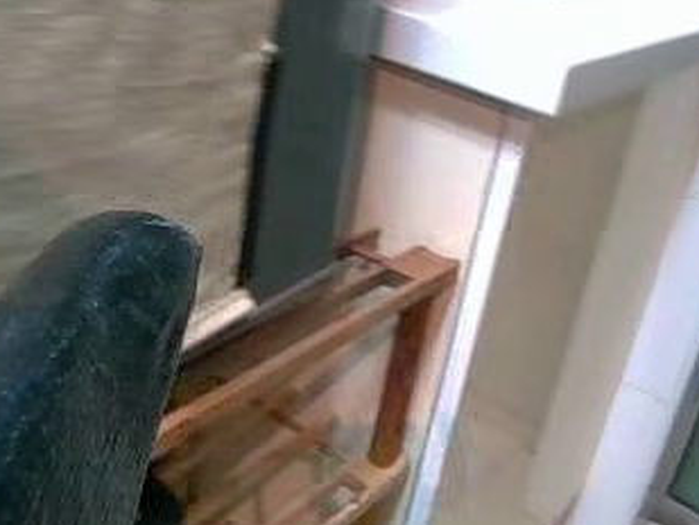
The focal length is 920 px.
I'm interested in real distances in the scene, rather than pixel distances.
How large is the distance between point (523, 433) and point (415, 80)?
399mm

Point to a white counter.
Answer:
(584, 28)

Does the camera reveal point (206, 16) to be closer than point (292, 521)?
Yes

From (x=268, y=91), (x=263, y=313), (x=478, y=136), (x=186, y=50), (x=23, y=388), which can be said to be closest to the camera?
(x=23, y=388)

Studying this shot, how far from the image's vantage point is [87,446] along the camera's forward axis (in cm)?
7.3

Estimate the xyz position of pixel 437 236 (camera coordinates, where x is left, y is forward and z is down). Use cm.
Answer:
(-6.3, 64.7, -1.9)

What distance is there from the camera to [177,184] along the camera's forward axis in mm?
385

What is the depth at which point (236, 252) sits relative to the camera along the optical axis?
442 millimetres

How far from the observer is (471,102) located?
0.599 m

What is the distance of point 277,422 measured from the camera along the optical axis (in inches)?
28.75

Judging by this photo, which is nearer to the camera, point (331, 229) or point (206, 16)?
point (206, 16)

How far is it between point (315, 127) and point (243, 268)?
0.263 ft

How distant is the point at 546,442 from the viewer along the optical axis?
0.945 meters

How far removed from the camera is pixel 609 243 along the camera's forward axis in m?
0.852

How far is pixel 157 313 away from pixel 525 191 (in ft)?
1.821

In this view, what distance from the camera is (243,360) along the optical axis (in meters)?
0.490

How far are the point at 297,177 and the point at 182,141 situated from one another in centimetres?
10.0

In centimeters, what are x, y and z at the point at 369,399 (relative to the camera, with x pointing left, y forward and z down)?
(-1.6, 70.9, 10.4)
